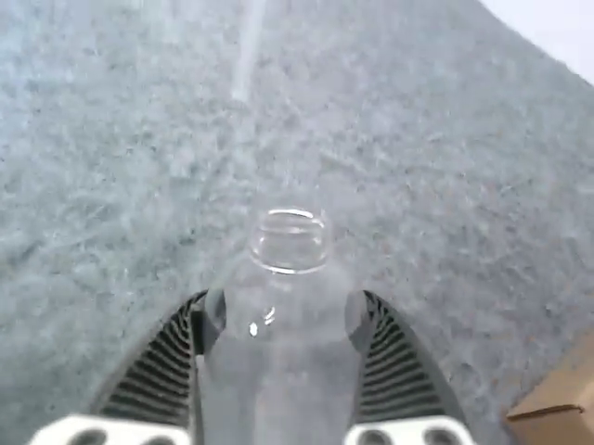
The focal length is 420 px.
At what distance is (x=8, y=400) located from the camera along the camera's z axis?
0.181 m

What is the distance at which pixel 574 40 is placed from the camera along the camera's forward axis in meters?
0.379

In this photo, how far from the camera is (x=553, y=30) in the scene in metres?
0.385

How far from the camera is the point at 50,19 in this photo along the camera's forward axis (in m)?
0.296

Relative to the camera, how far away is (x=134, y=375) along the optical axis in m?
0.087

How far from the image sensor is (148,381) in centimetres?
8.7

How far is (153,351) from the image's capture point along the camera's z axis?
9.5 cm

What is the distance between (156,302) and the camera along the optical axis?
21.0 centimetres

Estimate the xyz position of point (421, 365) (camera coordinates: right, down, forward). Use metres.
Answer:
(0.026, 0.032, 0.094)

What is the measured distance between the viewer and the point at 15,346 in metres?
0.192

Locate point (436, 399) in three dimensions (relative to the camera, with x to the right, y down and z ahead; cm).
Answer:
(2.7, 3.6, 8.5)

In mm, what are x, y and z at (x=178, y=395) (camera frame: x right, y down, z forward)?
(-26, 35, 86)

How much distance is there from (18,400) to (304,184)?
17.8 cm
